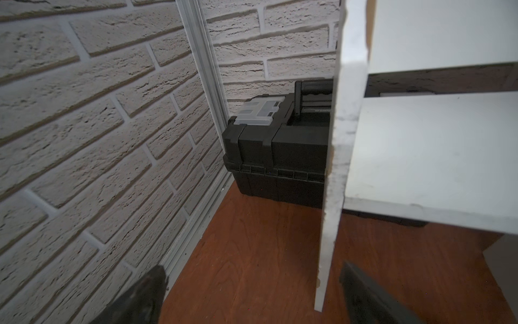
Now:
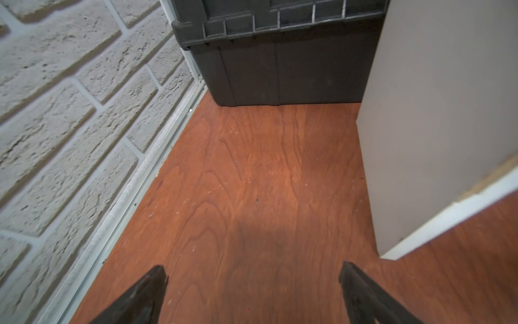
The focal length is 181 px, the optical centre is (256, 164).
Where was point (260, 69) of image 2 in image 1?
[267, 185]
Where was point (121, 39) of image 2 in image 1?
[191, 151]
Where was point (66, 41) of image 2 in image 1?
[169, 162]
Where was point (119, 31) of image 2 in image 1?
[191, 148]
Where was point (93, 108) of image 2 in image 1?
[172, 193]
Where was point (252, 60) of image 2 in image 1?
[263, 181]
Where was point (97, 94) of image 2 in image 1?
[175, 185]
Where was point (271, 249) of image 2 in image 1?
[261, 296]
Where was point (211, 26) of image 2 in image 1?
[243, 166]
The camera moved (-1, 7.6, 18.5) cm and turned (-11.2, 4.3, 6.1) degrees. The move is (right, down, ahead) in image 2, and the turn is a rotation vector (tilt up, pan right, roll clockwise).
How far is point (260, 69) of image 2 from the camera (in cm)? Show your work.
Match in image 1: (267, 185)
Lens distortion: small, but non-square pixels can throw off triangulation
Depth by eye ≈ 23.2 cm
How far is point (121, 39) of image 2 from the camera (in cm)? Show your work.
Match in image 1: (191, 151)
Lens distortion: small, but non-square pixels can throw off triangulation
Depth by eye ≈ 28.0 cm
